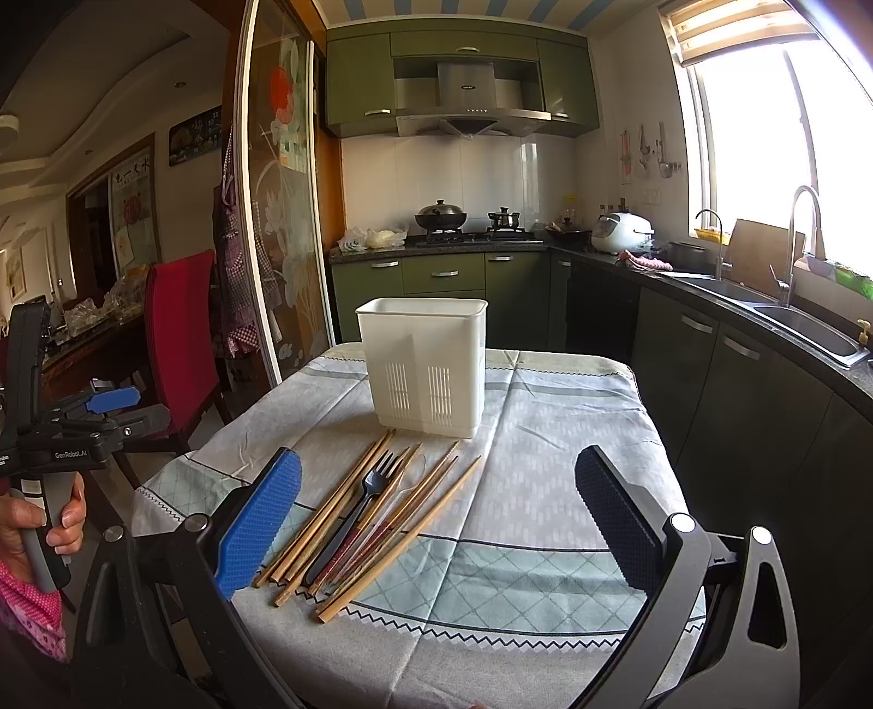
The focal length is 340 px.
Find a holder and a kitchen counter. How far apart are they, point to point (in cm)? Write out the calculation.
Holder: at (429, 371), depth ≈ 37.6 cm
Kitchen counter: at (665, 280), depth ≈ 87.7 cm
Gap across the image ≈ 80.2 cm
Depth gap = 87.7 - 37.6 = 50.1 cm
Total distance = √(gap across the image² + depth gap²) = √(80.2² + 50.1²) = 94.6 cm
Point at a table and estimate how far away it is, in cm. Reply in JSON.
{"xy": [546, 611], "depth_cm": 19.2}
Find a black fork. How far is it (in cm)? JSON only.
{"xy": [363, 499], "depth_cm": 30.5}
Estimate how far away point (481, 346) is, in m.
0.367
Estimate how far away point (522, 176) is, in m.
2.119
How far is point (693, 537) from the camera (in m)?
0.054
